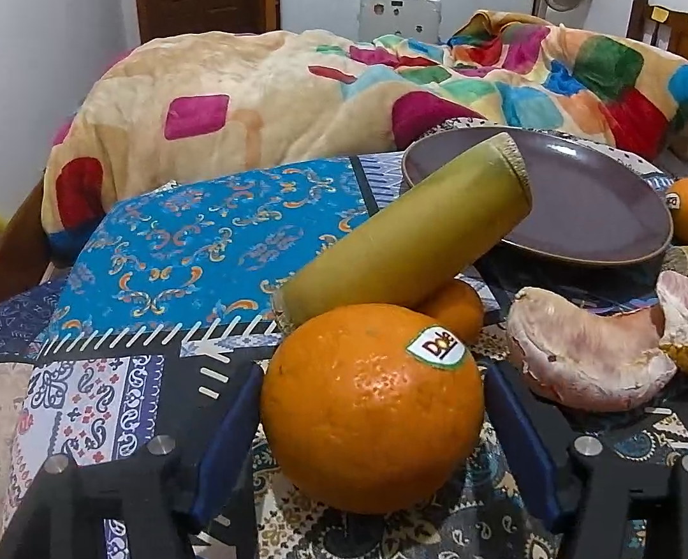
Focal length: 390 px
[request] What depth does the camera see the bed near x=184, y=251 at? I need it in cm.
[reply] roughly 22.1cm
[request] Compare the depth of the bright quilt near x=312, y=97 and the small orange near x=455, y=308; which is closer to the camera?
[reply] the small orange
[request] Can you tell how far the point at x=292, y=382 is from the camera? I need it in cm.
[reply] roughly 9.8cm
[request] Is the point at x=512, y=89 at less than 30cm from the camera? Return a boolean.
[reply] false
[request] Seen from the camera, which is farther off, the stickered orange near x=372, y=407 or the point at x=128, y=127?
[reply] the point at x=128, y=127
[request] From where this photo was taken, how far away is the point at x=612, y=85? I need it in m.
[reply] roughly 0.557m
